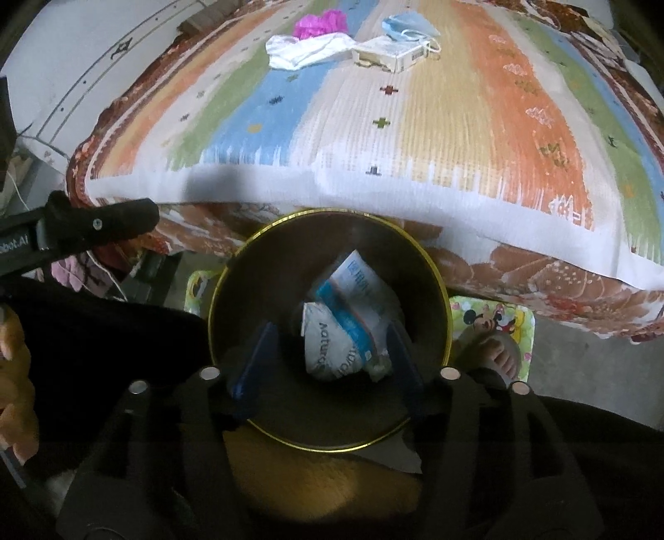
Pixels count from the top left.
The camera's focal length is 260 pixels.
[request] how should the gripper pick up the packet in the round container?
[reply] Lower the open jaws straight down over the packet and close gently, keeping clear of the container's rim.
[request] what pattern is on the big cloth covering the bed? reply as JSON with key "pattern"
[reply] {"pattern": "stripes"}
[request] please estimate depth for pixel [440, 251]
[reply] Roughly 251 millimetres from the viewpoint.
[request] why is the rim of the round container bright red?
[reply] It isn't, the rim is yellow/gold.
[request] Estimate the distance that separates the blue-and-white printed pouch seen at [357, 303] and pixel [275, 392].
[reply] Roughly 160 millimetres.
